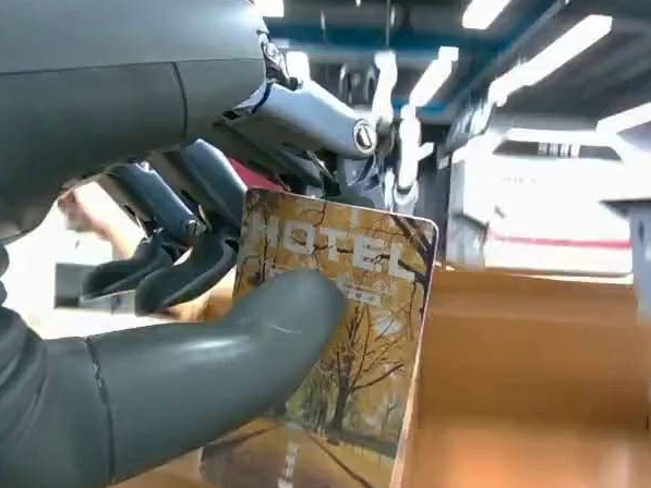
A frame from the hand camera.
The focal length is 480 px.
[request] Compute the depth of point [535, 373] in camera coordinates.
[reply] 22.6 centimeters
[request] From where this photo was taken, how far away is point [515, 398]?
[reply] 22.8 centimeters
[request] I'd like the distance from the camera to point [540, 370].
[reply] 22.6 centimeters
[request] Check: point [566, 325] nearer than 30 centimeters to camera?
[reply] yes
